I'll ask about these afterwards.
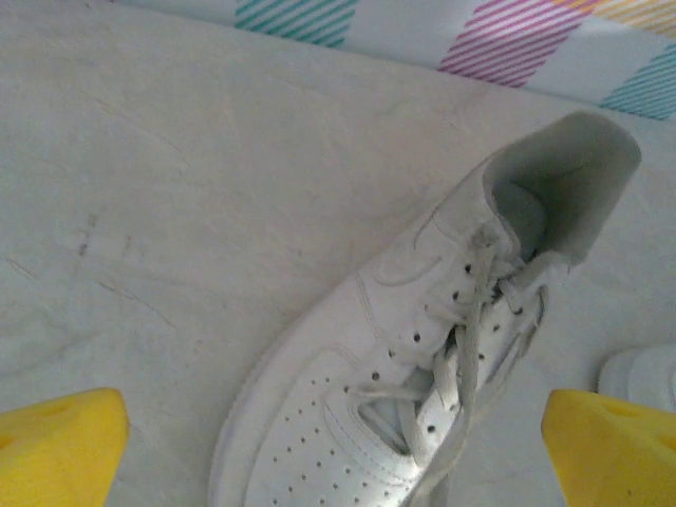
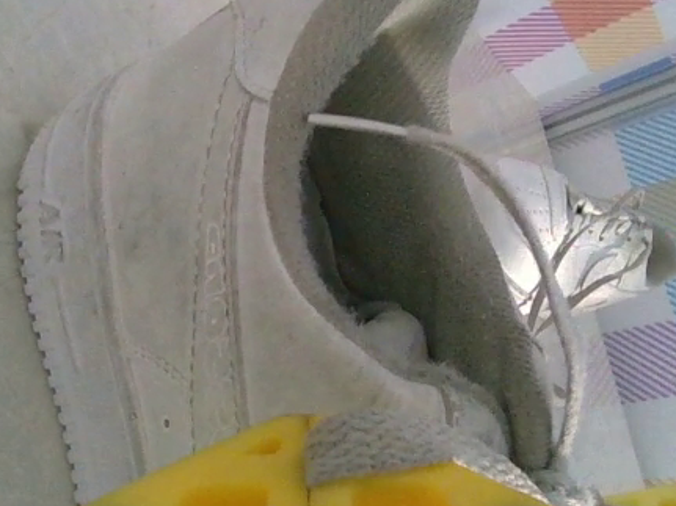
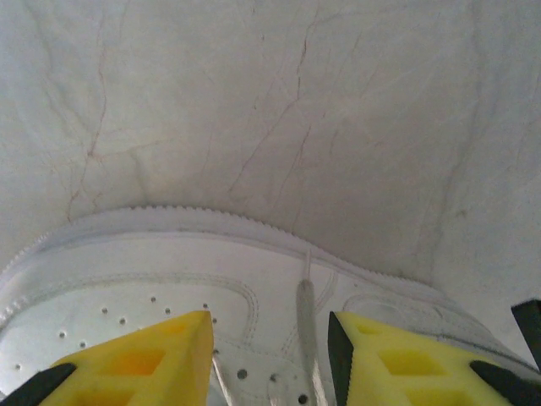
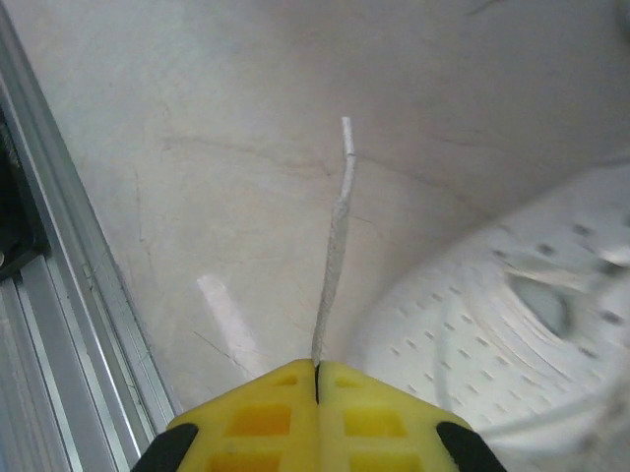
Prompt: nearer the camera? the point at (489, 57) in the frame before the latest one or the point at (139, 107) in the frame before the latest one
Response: The point at (139, 107) in the frame before the latest one is closest.

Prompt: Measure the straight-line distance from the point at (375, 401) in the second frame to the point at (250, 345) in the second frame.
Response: Somewhere around 2.5 cm.

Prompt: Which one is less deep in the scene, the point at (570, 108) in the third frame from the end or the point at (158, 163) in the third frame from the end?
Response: The point at (158, 163) in the third frame from the end is nearer the lens.

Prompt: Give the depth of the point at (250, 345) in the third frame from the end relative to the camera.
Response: 11.6 cm, roughly.

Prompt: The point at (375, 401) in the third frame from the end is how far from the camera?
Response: That's 11.3 cm.

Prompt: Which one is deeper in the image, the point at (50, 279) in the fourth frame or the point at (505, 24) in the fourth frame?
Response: The farther one is the point at (50, 279) in the fourth frame.

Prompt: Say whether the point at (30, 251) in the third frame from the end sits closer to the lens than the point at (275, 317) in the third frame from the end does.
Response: Nope.

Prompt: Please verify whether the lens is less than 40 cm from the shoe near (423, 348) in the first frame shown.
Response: Yep.

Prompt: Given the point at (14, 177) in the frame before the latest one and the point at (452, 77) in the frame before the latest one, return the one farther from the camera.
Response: The point at (452, 77) in the frame before the latest one is further.

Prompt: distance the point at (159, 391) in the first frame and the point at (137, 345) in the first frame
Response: About 2.8 cm apart.

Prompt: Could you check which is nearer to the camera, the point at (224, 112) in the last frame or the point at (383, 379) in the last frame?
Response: The point at (383, 379) in the last frame is closer to the camera.

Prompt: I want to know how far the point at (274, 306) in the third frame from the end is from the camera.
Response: About 11.1 cm.

